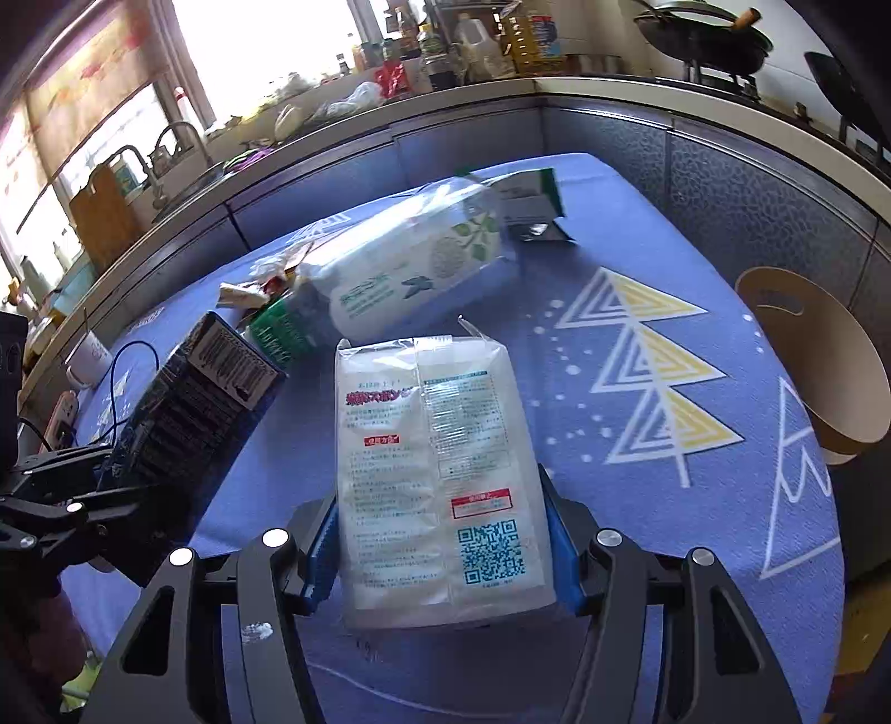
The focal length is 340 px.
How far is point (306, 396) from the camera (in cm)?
21.0
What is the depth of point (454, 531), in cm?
8.8
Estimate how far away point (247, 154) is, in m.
0.598
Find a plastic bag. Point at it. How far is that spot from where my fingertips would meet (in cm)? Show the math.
Where the fingertips would meet: at (443, 477), depth ≈ 12.9 cm
Plastic bag: at (440, 504), depth ≈ 9.2 cm
Forward = object depth - fingertip depth = 9.2 - 12.9 = -3.7 cm
Right of the fingertips ≈ -0.1 cm
Down from the fingertips ≈ -0.3 cm
Distance = √(forward² + right² + down²) = √((-3.7)² + (-0.1)² + (-0.3)²) = 3.7 cm
